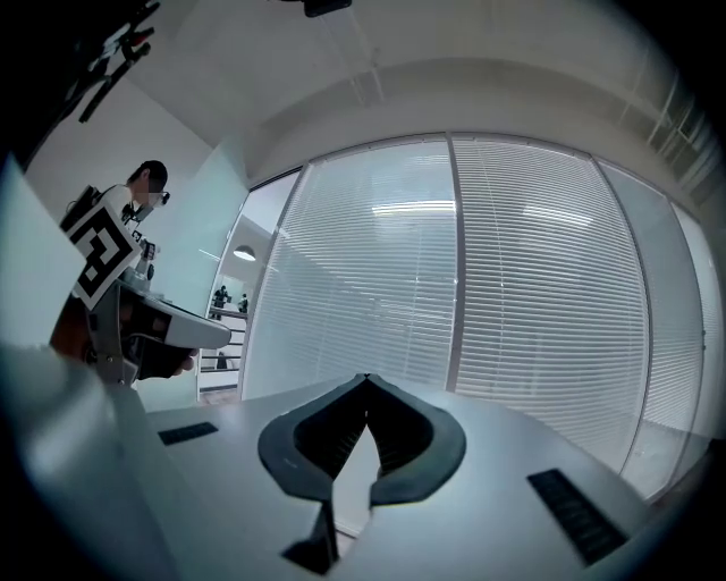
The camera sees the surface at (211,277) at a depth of 140.0 cm.
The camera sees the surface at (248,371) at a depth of 82.0 cm.
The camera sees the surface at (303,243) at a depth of 93.8 cm.
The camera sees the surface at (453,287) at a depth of 58.5 cm.
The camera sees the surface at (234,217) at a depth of 158.6 cm.
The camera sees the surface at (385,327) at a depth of 63.9 cm.
